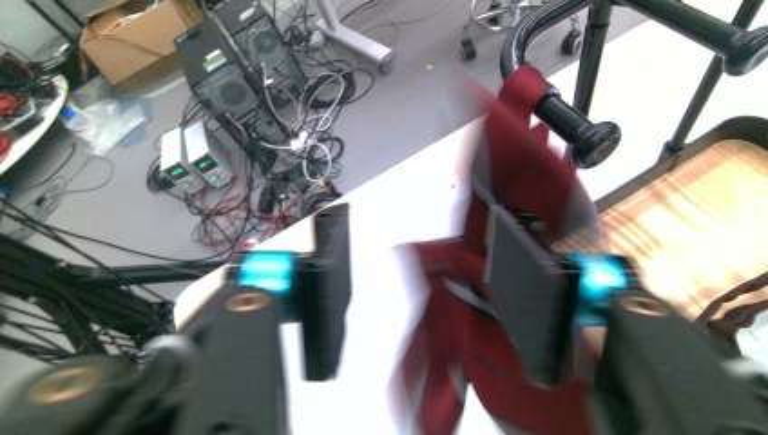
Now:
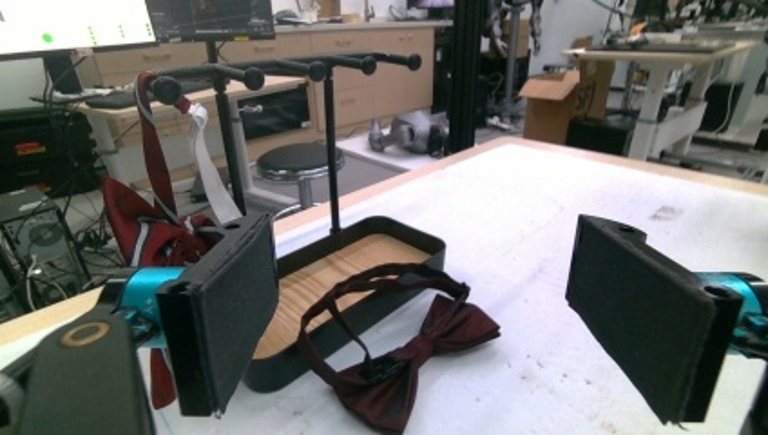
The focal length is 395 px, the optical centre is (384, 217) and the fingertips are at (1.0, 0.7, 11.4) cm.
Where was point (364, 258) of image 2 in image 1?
[716, 192]
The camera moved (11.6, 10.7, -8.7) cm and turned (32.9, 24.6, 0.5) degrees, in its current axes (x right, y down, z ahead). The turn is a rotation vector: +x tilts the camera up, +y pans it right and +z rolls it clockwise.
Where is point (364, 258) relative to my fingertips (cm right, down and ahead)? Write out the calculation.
Same point in image 1: (716, 192)
Lens distortion: small
Without the rotation = (716, 192) rotated by (-32.9, -24.6, -0.5) degrees = (514, 417)
Parallax in y = 417 − 258 = 159 px
Pixels from centre = 417 − 217 = 200 px
Depth = (focal length × move down − pixels from centre × move ahead) ÷ parallax = (395 × 10.7 − 200 × (-8.7)) ÷ 159 = (4226.5 − (-1740)) ÷ 159 = 5966.5 ÷ 159 = 37.5 cm
Right of the camera = (x − centre x) × depth ÷ focal length = (364 − 384) × 37.5 ÷ 395 = -1.9 cm
Down from the camera = (y − centre y) × depth ÷ focal length = (258 − 217) × 37.5 ÷ 395 = 3.9 cm
Offset = (right, down, depth) − fingertips = (-1.9, 3.9, 37.5) − (1.0, 0.7, 11.4) = (-2.9, 3.2, 26.1) cm
Between the fingers? no
